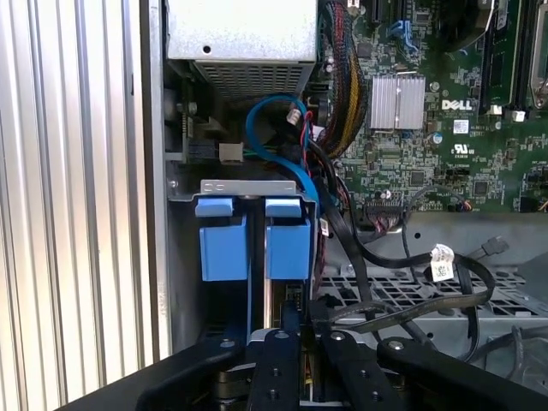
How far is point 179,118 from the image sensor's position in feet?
0.554

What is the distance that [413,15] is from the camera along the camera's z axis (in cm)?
27.4

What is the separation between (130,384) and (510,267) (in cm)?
35.1

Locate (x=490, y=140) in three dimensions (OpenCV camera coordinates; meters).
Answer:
(0.186, -0.059, 0.290)

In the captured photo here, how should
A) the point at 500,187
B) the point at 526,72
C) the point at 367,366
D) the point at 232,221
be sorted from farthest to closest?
the point at 500,187 > the point at 526,72 > the point at 232,221 > the point at 367,366

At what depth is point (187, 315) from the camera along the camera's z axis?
203 millimetres

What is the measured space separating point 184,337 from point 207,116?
12.8cm

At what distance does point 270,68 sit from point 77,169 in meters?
0.242

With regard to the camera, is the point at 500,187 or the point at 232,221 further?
the point at 500,187

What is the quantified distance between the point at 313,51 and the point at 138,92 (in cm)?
21.9

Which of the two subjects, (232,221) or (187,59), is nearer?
(187,59)

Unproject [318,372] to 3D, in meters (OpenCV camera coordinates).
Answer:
(0.015, 0.055, 0.115)

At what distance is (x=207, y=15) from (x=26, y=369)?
379mm

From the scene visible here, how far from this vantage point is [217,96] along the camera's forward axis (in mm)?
192

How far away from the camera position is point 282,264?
0.530 ft

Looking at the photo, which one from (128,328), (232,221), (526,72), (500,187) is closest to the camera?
(232,221)

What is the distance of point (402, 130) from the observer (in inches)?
11.28

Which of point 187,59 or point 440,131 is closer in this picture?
point 187,59

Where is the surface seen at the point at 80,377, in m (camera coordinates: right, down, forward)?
(-0.196, 0.169, 0.336)

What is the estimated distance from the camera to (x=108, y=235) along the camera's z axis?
1.046 ft

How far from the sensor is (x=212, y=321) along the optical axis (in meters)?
0.253

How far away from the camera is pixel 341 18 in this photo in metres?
0.204

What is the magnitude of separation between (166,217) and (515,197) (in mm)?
303
